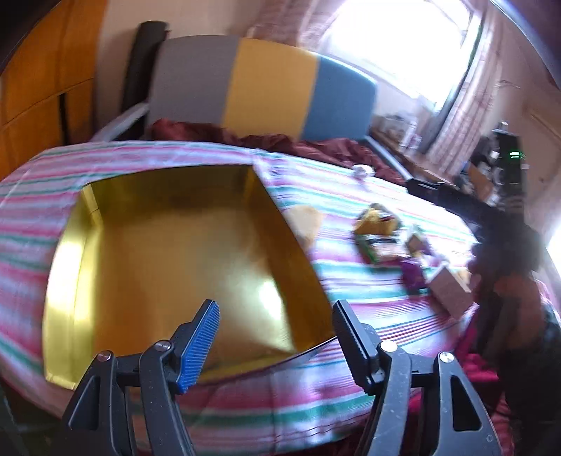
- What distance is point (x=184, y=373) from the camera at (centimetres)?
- Looks like 6.5 cm.
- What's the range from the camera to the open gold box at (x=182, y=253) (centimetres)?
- Roughly 25.7 cm from the viewpoint.
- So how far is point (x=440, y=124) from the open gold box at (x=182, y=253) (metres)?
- Just about 2.024 m.
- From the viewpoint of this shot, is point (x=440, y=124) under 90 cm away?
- No.
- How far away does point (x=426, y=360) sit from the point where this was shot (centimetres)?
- Its depth is about 6.4 cm.
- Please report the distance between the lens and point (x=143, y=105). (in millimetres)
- Maybe 692 mm.
